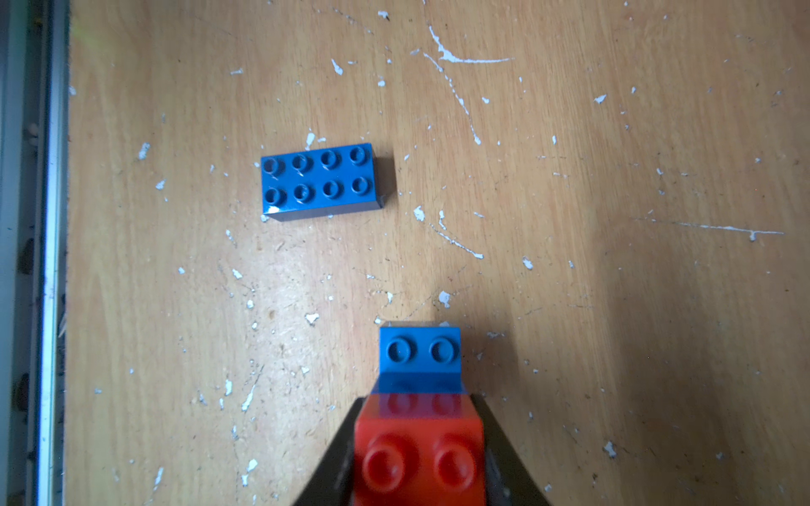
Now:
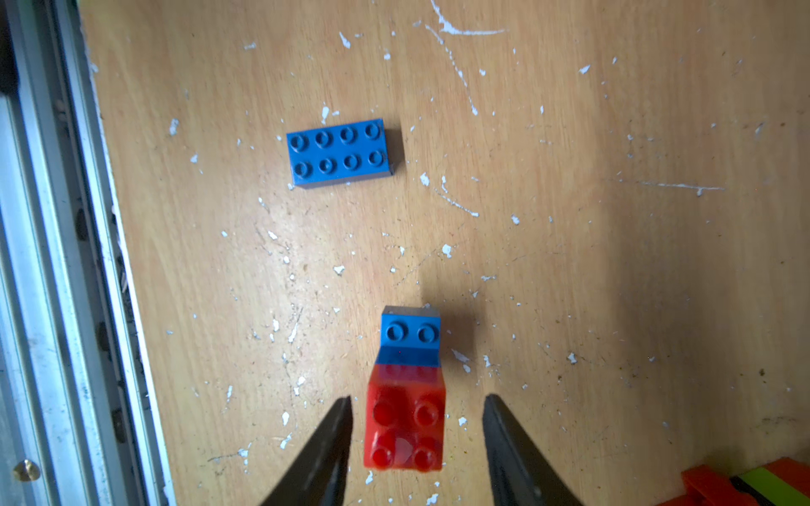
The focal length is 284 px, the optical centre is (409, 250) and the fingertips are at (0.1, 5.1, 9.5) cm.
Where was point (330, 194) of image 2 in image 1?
[309, 227]
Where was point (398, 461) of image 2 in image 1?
out of view
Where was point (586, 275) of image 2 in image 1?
[620, 336]
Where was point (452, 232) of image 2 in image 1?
[450, 276]
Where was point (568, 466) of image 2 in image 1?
out of view
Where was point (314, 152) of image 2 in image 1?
[290, 178]
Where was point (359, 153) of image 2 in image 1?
[342, 179]
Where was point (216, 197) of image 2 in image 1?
[179, 227]
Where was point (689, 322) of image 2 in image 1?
[763, 403]
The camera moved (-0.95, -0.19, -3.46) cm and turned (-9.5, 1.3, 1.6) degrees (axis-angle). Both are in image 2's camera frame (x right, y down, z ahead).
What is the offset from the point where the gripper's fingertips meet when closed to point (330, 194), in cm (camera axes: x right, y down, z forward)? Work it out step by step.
In image 1: (309, 227)
Lens distortion: small
Corrected for the turn = (309, 227) rotated by (9.5, -1.3, -1.6) degrees = (298, 181)
Parallax in x = 298 − 330 = -32 px
Pixels from centre = 298 − 409 = -111 px
Depth = (focal length × move right − pixels from centre × move ahead) / parallax = (284 × (-0.95) − (-111) × (-3.46)) / (-32) = (-269.8 − 384.06) / (-32) = -653.86 / (-32) = 20.4 cm
Right of the camera ≈ -5.7 cm
Down from the camera ≈ -3.8 cm
From the fingertips = (right, down, depth) − fingertips = (-5.7, -3.8, 20.4) − (0.1, 5.1, 9.5) = (-5.8, -8.9, 10.9) cm
Is that point where the fingertips would close? no
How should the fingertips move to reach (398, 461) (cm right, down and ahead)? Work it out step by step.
In image 1: out of view, so can't triangulate
Depth ≈ 10.8 cm
Right of the camera ≈ -0.4 cm
Down from the camera ≈ 7.5 cm
From the fingertips = (right, down, depth) − fingertips = (-0.4, 7.5, 10.8) − (0.1, 5.1, 9.5) = (-0.5, 2.4, 1.3) cm
Is that point where the fingertips would close? no
